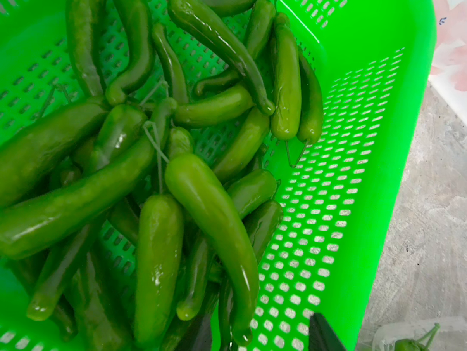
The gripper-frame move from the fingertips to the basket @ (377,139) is 0.08 meters to the right, 0.03 meters up and 0.10 meters forward.
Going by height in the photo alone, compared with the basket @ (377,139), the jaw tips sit lower.
